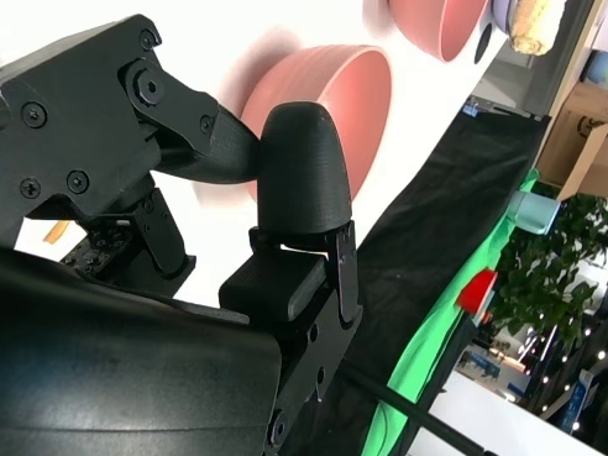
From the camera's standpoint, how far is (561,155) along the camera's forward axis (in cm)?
181.7

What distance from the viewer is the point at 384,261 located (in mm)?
932

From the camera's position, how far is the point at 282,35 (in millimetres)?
292

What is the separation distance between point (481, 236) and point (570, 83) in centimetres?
111.9

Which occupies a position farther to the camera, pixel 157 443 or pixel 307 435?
pixel 307 435

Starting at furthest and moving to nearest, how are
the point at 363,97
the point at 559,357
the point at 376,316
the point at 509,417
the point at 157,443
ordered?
1. the point at 559,357
2. the point at 509,417
3. the point at 376,316
4. the point at 363,97
5. the point at 157,443

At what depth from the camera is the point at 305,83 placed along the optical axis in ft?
0.81

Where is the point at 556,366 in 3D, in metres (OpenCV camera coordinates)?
(2.153, 1.181, 4.172)

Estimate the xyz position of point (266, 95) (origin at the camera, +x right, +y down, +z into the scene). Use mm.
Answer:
(-20, -71, 261)

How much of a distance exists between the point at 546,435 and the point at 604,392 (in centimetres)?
312.6

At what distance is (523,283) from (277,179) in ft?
10.76

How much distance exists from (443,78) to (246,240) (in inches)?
14.96

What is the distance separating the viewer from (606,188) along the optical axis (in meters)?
1.87

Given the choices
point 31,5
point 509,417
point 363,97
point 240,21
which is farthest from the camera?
point 509,417

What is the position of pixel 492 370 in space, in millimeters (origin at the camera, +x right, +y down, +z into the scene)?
(1529, 1155, 3974)

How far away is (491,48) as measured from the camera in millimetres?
732

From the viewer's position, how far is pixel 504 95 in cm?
192.4

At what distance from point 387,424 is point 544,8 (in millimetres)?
682

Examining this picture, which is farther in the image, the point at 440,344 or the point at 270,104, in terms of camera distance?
the point at 440,344

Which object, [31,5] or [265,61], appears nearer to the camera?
[31,5]

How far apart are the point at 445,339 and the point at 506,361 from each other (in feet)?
11.09

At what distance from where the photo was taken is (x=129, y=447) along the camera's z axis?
6.5 centimetres

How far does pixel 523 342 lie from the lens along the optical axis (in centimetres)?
395.9
